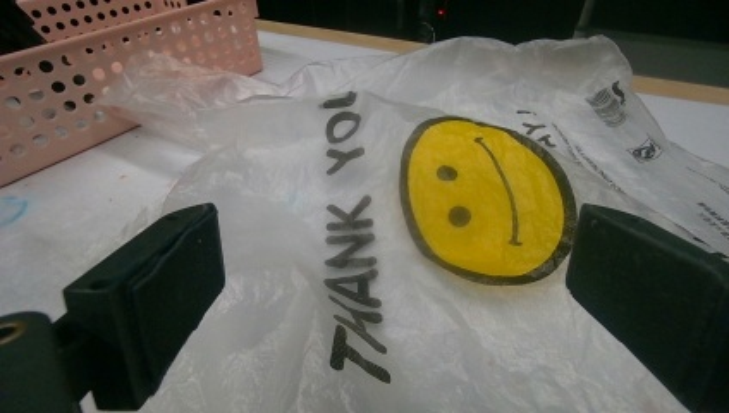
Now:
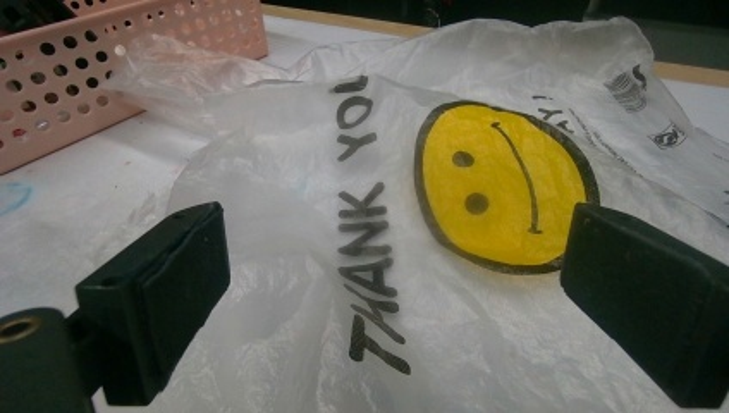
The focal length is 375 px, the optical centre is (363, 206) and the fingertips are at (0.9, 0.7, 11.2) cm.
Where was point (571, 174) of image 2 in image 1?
[550, 188]
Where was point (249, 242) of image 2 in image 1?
[237, 255]
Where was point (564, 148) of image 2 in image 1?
[544, 162]
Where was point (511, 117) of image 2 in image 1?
[494, 133]
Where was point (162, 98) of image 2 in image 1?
[157, 114]
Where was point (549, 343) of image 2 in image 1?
[526, 352]
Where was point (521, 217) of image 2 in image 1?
[502, 229]
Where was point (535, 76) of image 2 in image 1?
[519, 92]
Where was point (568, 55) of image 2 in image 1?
[550, 72]
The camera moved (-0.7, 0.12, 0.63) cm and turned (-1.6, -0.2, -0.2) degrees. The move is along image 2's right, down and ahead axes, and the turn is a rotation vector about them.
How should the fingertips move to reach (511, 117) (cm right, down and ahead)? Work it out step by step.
In image 1: (494, 133)
Lens distortion: small, but the parallax is too slight for a reliable depth
Depth ≈ 21.3 cm
Right of the camera = (x - centre x) · depth / focal length = (511 - 363) · 21.3 / 375 = 8.4 cm
Down from the camera = (y - centre y) · depth / focal length = (117 - 206) · 21.3 / 375 = -5.1 cm
Offset = (right, down, depth) - fingertips = (8.4, -5.1, 21.3) - (0.9, 0.7, 11.2) = (7.5, -5.8, 10.1) cm
If I closed now, would that point be between the fingertips? no
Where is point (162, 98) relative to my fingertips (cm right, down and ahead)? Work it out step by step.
In image 1: (157, 114)
Lens distortion: small
Corrected for the turn = (157, 114) rotated by (1.6, 0.2, 0.2) degrees = (158, 102)
Shift in x = 158 - 162 = -4 px, too small to triangulate
Depth ≈ 29.7 cm
Right of the camera ≈ -16.1 cm
Down from the camera ≈ -8.6 cm
Offset = (right, down, depth) - fingertips = (-16.1, -8.6, 29.7) - (0.9, 0.7, 11.2) = (-17.0, -9.3, 18.5) cm
If I closed now, would that point be between the fingertips? no
